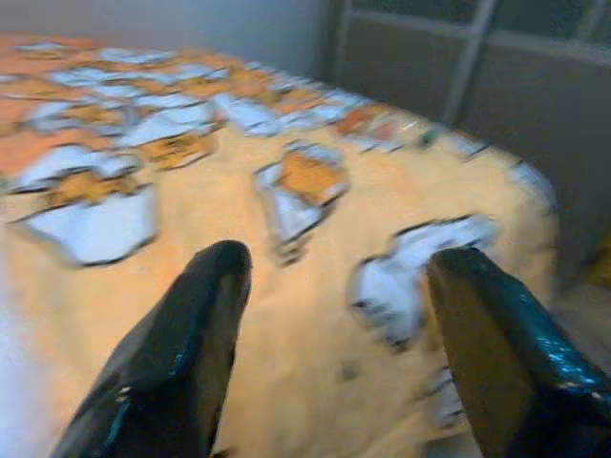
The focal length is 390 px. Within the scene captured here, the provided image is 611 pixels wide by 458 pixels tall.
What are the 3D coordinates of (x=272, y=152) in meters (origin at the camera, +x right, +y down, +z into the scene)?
(-0.054, -0.121, 0.603)

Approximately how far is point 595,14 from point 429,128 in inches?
31.09

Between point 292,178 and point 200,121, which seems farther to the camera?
point 200,121

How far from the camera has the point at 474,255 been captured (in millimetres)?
93

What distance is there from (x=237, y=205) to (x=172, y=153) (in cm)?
17.3

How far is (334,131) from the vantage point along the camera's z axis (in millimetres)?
741

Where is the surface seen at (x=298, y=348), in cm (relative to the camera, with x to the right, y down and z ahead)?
(-0.8, 9.9, 32.6)

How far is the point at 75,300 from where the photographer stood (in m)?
0.304

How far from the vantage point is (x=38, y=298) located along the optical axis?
1.015ft

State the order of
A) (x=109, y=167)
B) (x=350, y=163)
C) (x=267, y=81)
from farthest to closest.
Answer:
1. (x=267, y=81)
2. (x=350, y=163)
3. (x=109, y=167)

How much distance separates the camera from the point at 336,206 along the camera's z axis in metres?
0.495

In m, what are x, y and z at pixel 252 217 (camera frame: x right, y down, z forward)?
(-0.061, -0.015, 0.436)

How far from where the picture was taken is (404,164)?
0.661m

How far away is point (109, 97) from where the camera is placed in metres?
0.755

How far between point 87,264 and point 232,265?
0.291m

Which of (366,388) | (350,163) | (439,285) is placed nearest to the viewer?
(439,285)

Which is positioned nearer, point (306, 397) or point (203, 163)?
point (306, 397)

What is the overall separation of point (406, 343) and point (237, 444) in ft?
0.727

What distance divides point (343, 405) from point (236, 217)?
0.725ft

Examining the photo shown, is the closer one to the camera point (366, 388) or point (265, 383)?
point (265, 383)

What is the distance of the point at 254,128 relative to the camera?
0.688 metres

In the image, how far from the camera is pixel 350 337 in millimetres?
379

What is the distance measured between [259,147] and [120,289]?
0.356 m
